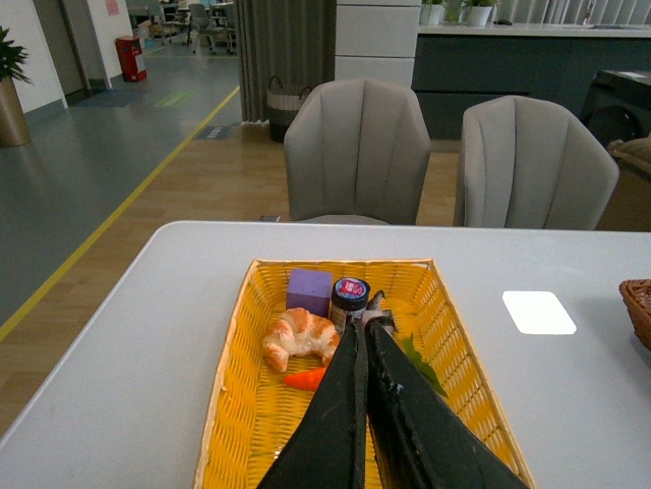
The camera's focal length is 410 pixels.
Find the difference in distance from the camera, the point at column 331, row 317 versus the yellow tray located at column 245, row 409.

9.6 centimeters

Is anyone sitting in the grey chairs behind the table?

No, the grey chairs are empty.

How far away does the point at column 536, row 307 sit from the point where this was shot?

63.4 centimeters

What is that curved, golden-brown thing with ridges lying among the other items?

It looks like a croissant.

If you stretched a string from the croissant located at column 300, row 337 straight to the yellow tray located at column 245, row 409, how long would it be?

10.8 centimeters

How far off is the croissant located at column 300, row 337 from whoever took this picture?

50.3 centimeters

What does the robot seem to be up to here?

It seems to be reaching into a yellow tray to pick up one of the items there.

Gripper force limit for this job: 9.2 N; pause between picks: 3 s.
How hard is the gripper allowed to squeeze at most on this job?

9.2 N

